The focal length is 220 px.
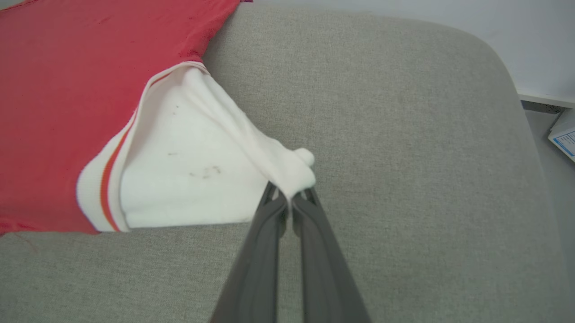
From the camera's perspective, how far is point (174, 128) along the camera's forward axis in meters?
0.171

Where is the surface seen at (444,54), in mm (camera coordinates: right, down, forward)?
(198, -131, 266)

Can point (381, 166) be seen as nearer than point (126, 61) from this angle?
Yes

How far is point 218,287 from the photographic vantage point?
162 mm

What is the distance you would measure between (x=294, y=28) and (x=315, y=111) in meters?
0.125

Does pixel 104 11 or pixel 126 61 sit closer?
pixel 126 61

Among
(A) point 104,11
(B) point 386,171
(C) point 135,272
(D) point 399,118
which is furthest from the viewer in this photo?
(A) point 104,11

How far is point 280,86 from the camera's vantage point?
8.84 inches

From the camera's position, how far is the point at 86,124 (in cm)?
19.8

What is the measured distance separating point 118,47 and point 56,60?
6.7 cm

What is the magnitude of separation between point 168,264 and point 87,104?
174 millimetres

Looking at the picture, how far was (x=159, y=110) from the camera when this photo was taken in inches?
7.21

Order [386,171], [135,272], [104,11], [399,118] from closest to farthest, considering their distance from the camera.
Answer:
[135,272], [386,171], [399,118], [104,11]

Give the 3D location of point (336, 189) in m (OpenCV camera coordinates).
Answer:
(0.044, 0.026, 0.190)

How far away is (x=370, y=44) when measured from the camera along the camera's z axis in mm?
261

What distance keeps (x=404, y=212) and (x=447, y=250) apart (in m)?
0.046

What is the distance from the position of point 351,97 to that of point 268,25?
0.139 metres

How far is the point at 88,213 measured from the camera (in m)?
0.162

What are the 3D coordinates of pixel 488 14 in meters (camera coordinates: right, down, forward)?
(0.402, -0.287, 0.408)

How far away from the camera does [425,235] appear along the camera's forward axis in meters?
0.182

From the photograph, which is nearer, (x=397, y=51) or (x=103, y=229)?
(x=103, y=229)

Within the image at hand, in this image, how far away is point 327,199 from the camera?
0.186 m

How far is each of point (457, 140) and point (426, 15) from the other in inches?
14.33
